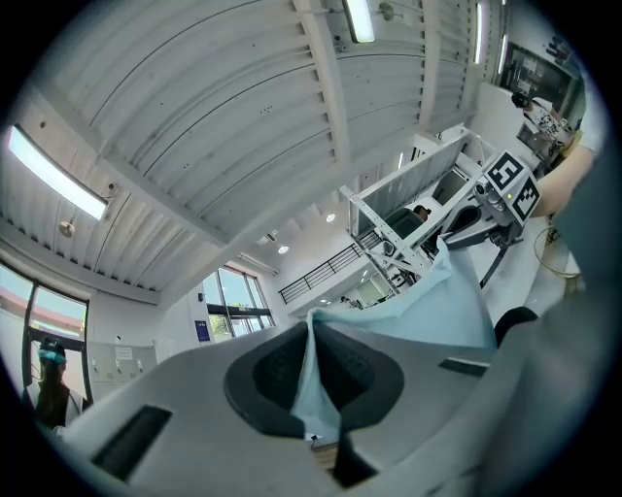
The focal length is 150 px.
Q1. What's the distance to the spot at x=401, y=203 from the camera position?
A1. Roughly 1.42 m

Q2. What is the Euclidean distance between the spot at x=303, y=154 and the spot at x=216, y=171?
A2. Roughly 0.97 m

Q3. From the camera, how far is the spot at x=189, y=283?
A3. Roughly 1.81 m

Q4. How far from the camera would you say the spot at x=216, y=171 is?
A4. Roughly 1.22 m

Q5. Tell me the distance between the spot at x=401, y=203 and the spot at x=237, y=165.
A5. Roughly 1.77 m

Q6. Depth of the spot at x=237, y=165 from the viewer?
A6. Roughly 1.29 m

Q7. Compute the depth of the spot at x=367, y=207 in camera coordinates.
A7. Roughly 0.87 m

Q8. Next, the distance between the spot at x=189, y=283 and the spot at x=367, y=207.
A8. Roughly 2.52 m

